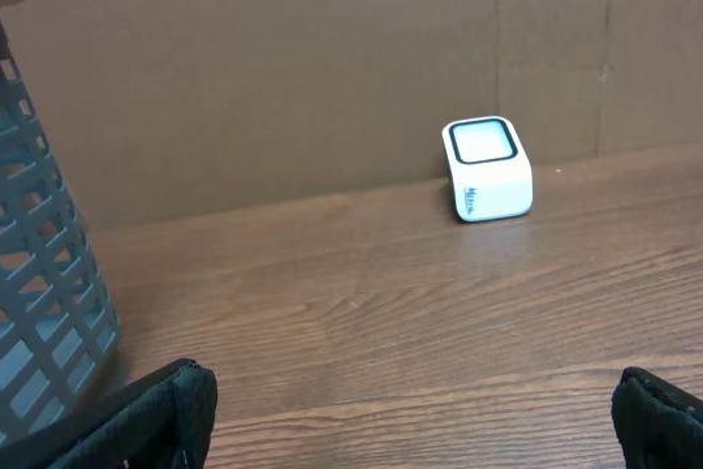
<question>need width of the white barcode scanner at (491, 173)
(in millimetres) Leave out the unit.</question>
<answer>88</answer>
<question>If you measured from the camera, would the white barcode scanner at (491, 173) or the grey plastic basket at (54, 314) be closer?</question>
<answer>grey plastic basket</answer>
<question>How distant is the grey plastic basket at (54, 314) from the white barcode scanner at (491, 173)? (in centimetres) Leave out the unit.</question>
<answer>39.4</answer>
